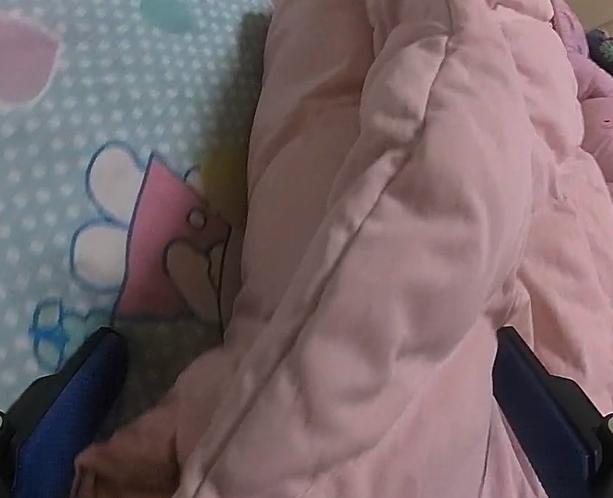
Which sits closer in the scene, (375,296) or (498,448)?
(375,296)

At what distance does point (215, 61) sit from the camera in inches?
5.88

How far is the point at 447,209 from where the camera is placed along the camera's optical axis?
0.081m

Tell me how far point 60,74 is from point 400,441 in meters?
0.129

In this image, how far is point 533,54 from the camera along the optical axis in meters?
0.139

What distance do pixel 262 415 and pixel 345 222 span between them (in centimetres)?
3.8

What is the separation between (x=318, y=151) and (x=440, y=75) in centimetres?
3.9

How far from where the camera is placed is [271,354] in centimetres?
7.6

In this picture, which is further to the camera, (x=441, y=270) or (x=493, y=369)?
(x=493, y=369)

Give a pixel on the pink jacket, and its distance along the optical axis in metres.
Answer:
(375,258), 0.078 metres

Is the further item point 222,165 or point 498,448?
point 222,165

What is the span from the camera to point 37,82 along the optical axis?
97 mm

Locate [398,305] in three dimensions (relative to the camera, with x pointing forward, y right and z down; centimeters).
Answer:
(7.7, 1.7, 1.0)

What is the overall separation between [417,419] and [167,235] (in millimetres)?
85

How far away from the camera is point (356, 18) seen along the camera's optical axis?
128mm

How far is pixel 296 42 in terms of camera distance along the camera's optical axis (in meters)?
0.136

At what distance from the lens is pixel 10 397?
0.080 metres

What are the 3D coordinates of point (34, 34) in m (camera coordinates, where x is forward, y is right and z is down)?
(0.096, -0.079, -0.060)
